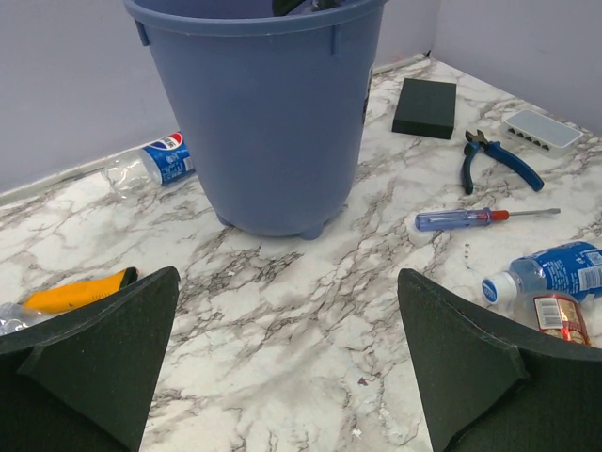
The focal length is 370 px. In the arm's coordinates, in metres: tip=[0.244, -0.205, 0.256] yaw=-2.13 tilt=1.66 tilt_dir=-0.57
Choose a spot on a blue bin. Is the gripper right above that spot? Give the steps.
Blue bin: pixel (266, 91)
Going straight down, the gripper lands at: (303, 447)
Offset right in the image ≈ -0.022 m
Offset up in the image ≈ 0.196 m
Image right, in the arm's axes = (cos(yaw), sin(yaw)) = (cos(-2.13), sin(-2.13)) = (-0.531, -0.848)
Image up, in the arm's axes = (-sin(yaw), cos(yaw)) = (0.848, -0.531)
Move = offset right × image right + offset up × image up = -0.022 × (-0.531, -0.848) + 0.196 × (0.848, -0.531) = (0.178, -0.085) m
Target = tip + move = (0.244, -0.205) + (0.178, -0.085) = (0.422, -0.290) m
Length of the move = √(0.178² + (-0.085)²) = 0.197 m
Lined up (within 0.02 m)? 0.197 ≥ 0.02, so no
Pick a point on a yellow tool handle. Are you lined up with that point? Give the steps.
Yellow tool handle: pixel (70, 297)
Going straight down, the gripper lands at: (303, 447)
Offset right in the image ≈ -0.262 m
Offset up in the image ≈ 0.147 m
Image right, in the arm's axes = (cos(yaw), sin(yaw)) = (cos(-2.13), sin(-2.13)) = (-0.531, -0.848)
Image up, in the arm's axes = (-sin(yaw), cos(yaw)) = (0.848, -0.531)
Move = offset right × image right + offset up × image up = -0.262 × (-0.531, -0.848) + 0.147 × (0.848, -0.531) = (0.264, 0.144) m
Target = tip + move = (0.244, -0.205) + (0.264, 0.144) = (0.508, -0.061) m
Length of the move = √(0.264² + 0.144²) = 0.301 m
Lined up (within 0.02 m)? 0.301 ≥ 0.02, so no
